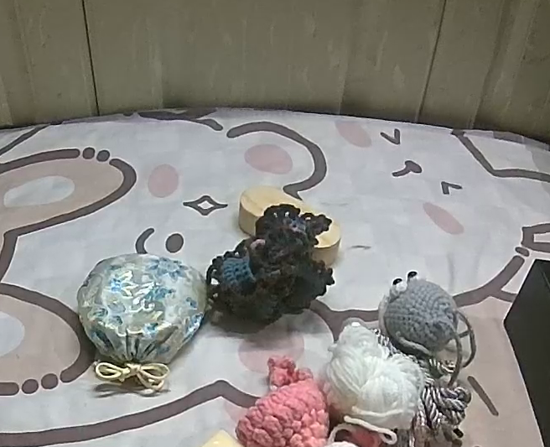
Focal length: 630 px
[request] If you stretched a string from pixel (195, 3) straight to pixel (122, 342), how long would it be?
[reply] 34.8 cm.
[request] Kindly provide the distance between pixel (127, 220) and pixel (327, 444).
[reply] 26.8 cm.
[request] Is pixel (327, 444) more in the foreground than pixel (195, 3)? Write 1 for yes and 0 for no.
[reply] 1
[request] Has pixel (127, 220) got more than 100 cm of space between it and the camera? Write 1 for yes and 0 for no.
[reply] 0
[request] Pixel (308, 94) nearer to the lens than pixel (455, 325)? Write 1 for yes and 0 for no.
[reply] 0
